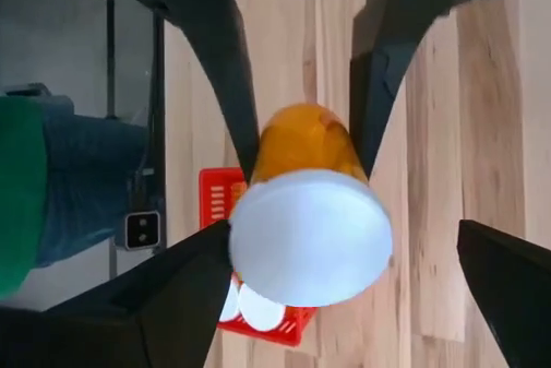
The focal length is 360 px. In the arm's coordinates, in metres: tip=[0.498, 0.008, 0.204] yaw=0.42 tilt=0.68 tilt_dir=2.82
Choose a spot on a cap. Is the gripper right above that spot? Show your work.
Cap: pixel (311, 235)
Where the gripper would land: (350, 233)
Offset right in the image ≈ -0.002 m
Offset up in the image ≈ 0.001 m
Image right, in the arm's axes = (cos(yaw), sin(yaw)) = (cos(0.42), sin(0.42)) = (0.913, 0.408)
Image up, in the arm's axes = (-sin(yaw), cos(yaw)) = (-0.408, 0.913)
Move = offset right × image right + offset up × image up = -0.002 × (0.913, 0.408) + 0.001 × (-0.408, 0.913) = (-0.002, 0.000) m
Goal = tip + move = (0.498, 0.008) + (-0.002, 0.000) = (0.496, 0.008) m
Length of the move = √((-0.002)² + 0.000²) = 0.002 m
Lined up (within 0.02 m)? 0.002 < 0.02, so yes
